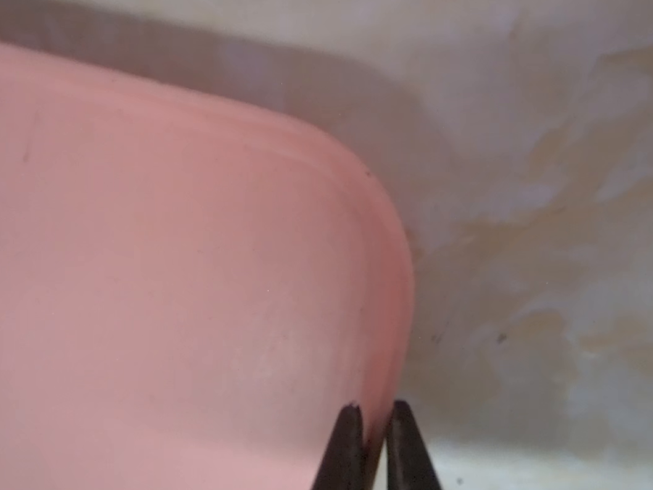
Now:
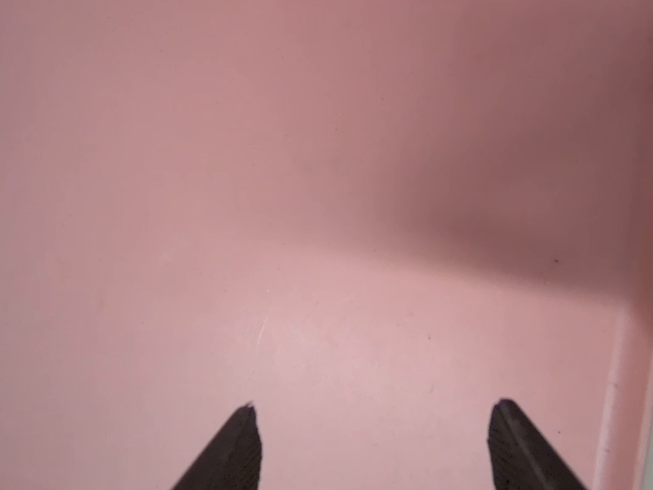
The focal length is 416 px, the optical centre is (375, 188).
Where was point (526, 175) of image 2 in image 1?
out of view
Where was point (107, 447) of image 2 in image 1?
out of view
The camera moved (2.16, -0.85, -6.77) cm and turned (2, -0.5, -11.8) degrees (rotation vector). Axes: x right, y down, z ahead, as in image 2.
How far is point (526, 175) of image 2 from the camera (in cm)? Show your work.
Same point in image 1: out of view, so can't triangulate
Depth by eye: about 14.9 cm
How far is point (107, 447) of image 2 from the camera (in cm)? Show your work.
Same point in image 1: out of view, so can't triangulate
Depth by eye: about 19.4 cm
